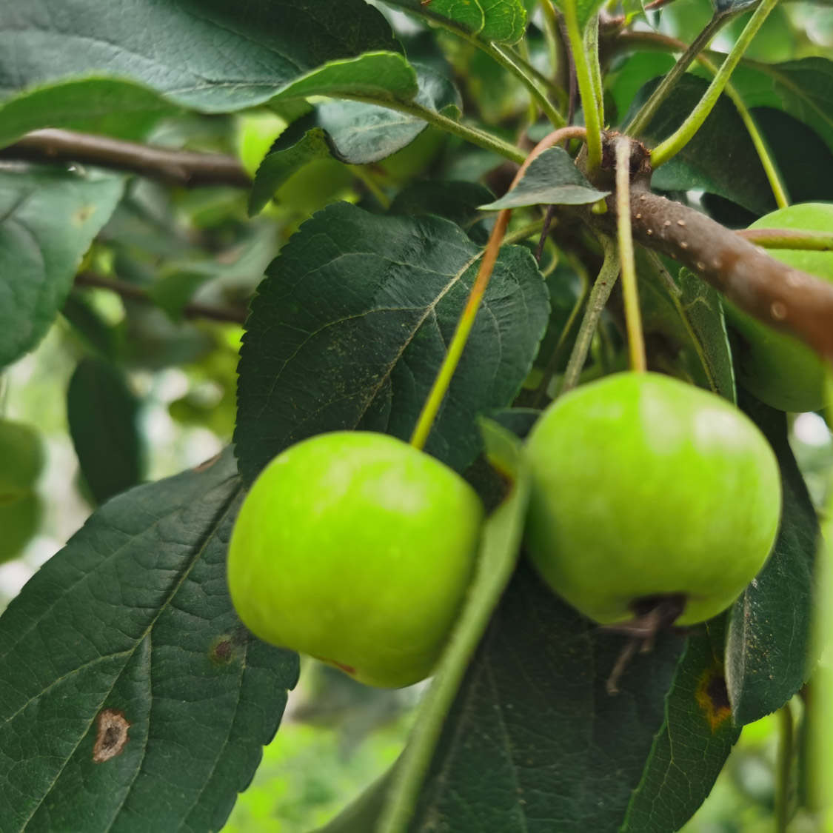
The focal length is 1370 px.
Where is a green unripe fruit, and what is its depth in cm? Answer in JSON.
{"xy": [357, 555], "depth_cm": 15.1}
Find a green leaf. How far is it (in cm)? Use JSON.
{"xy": [775, 594], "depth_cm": 20.0}
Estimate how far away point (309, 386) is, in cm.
19.2
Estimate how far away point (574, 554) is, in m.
0.150
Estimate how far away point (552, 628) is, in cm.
17.3
